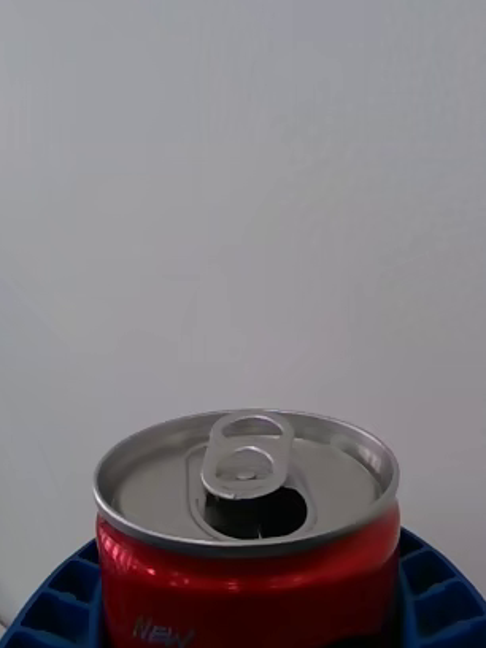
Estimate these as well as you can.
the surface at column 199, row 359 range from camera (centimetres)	32.3
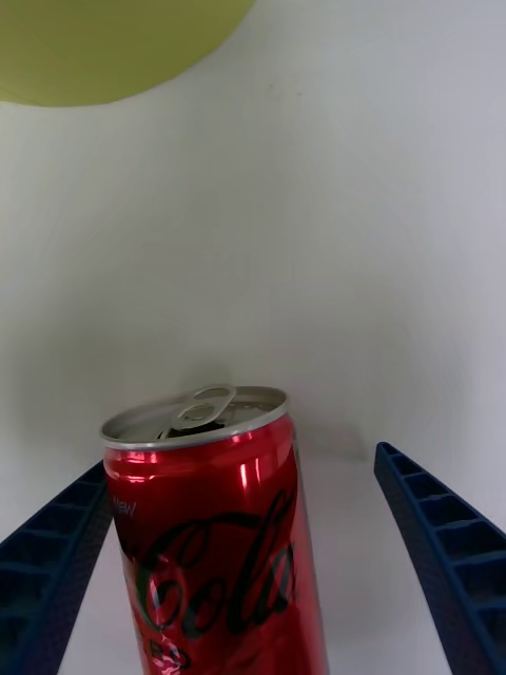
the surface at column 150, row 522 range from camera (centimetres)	9.2
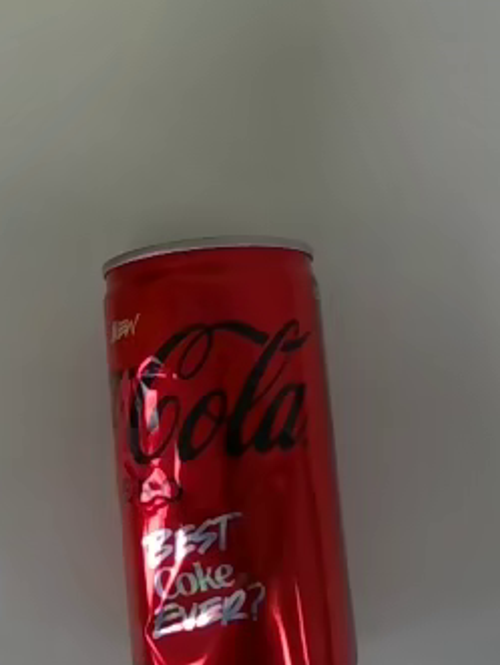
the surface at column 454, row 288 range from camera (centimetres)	22.1
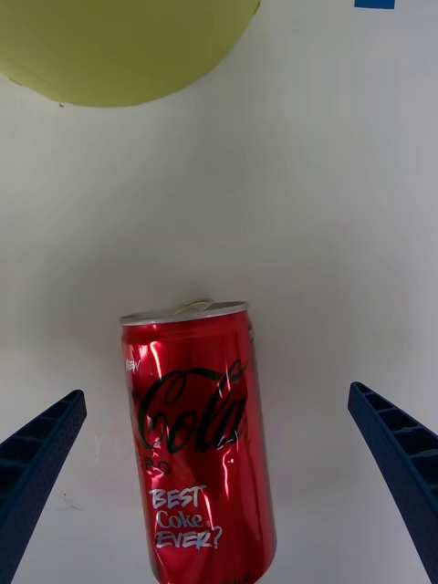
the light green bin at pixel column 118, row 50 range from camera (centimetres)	12.9
